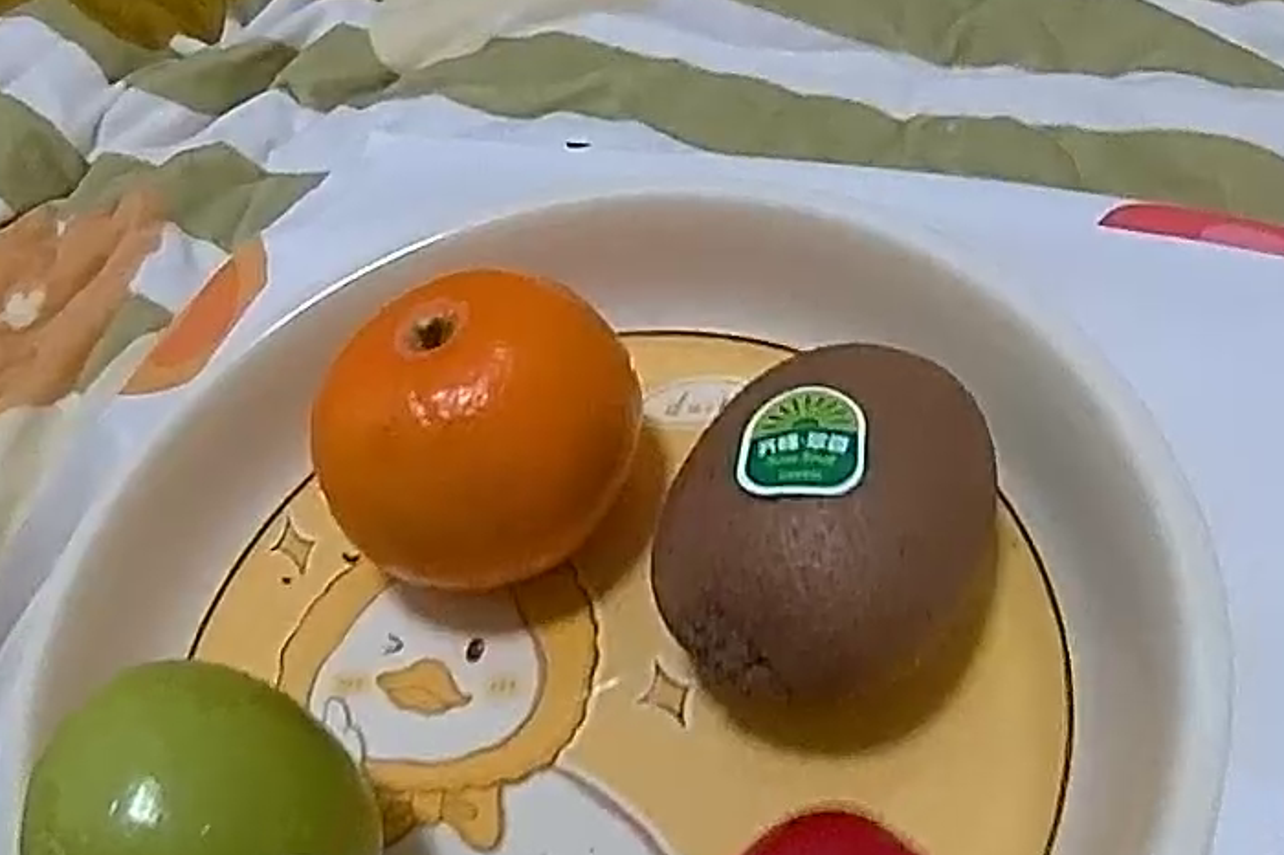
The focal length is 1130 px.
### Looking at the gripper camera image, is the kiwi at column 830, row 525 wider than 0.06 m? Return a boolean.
false

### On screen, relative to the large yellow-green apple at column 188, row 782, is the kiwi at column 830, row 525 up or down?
up

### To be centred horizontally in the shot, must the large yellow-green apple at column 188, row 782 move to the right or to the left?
right

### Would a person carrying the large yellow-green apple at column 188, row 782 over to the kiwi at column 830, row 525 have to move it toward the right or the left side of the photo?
right

